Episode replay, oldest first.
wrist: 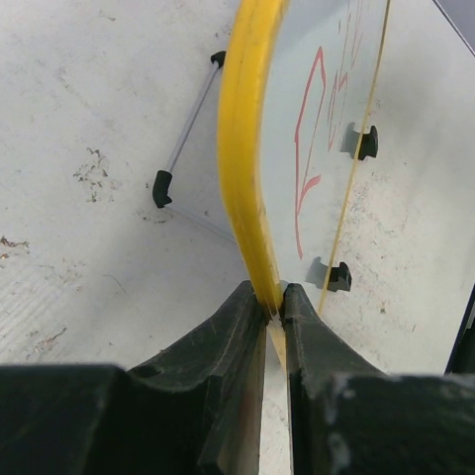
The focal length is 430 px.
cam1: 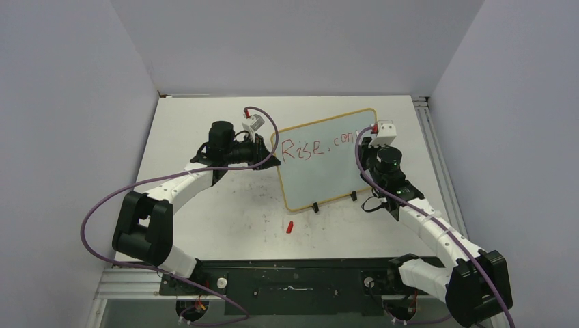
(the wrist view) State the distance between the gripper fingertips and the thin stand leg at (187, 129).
I'd put it at 0.216 metres.
